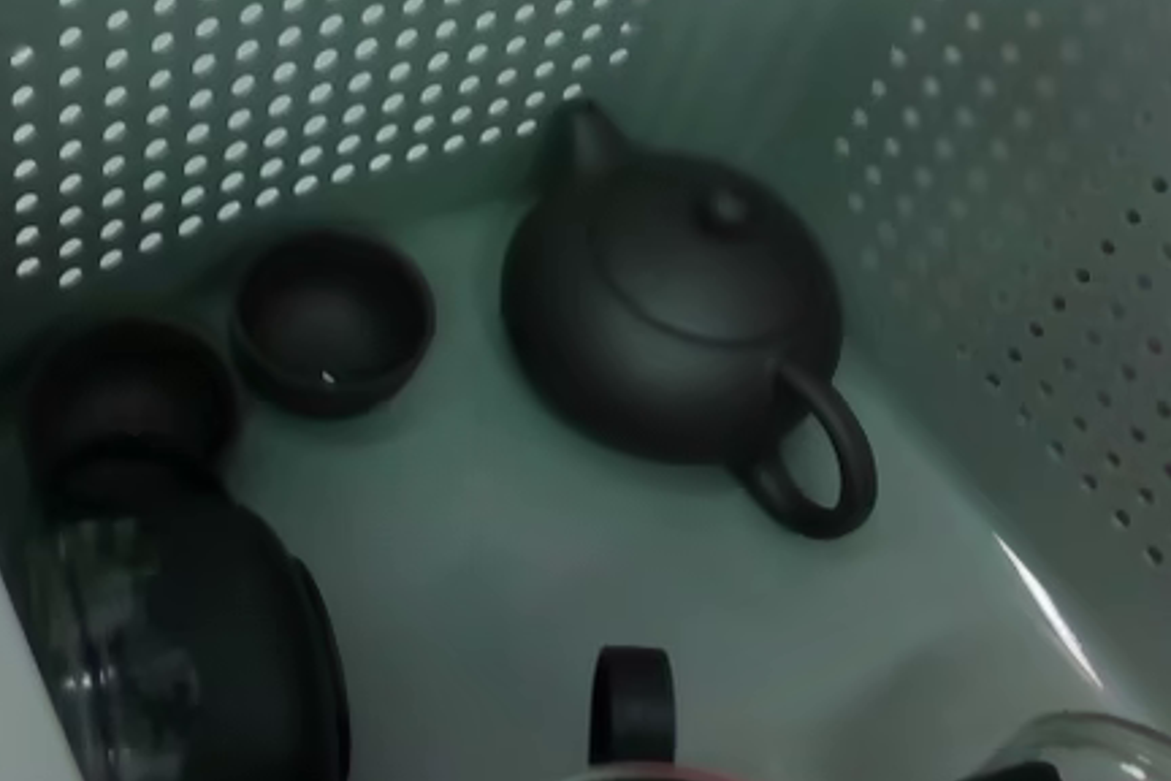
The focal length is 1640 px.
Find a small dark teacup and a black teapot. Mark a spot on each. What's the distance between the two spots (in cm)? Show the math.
Small dark teacup: pixel (334, 324), depth ≈ 39.4 cm
Black teapot: pixel (673, 310), depth ≈ 36.8 cm
Gap across the image ≈ 7.7 cm
Depth gap = 39.4 − 36.8 = 2.6 cm
Distance = √(gap across the image² + depth gap²) = √(7.7² + 2.6²) = 8.1 cm
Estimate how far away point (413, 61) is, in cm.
37.5
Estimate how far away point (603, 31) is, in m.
0.396
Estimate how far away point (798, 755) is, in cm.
35.6
